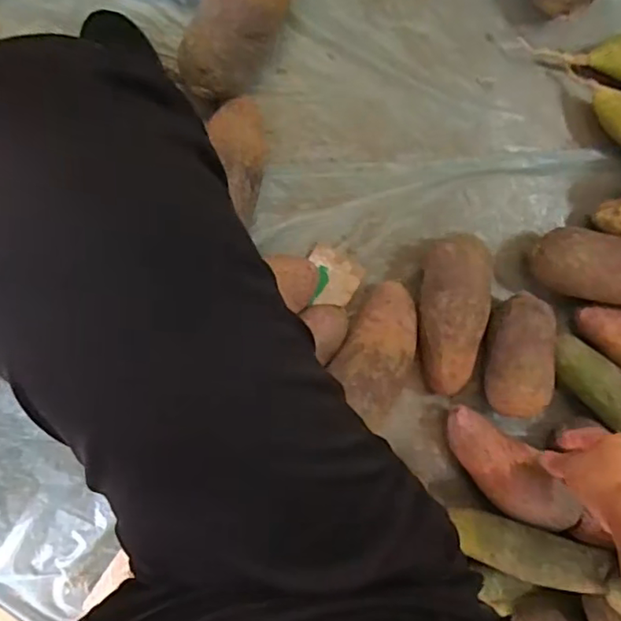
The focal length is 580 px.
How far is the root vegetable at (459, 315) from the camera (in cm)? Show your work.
Edges: (461, 233), (444, 396)
Actual size ~ 17.5 cm
Size in pixels = sqrt((461 - 444)**2 + (396 - 233)**2) = 164 px
Distance from the camera = focal length * actual size / size in pixels = 580 * 17.5 / 164 = 61.9 cm
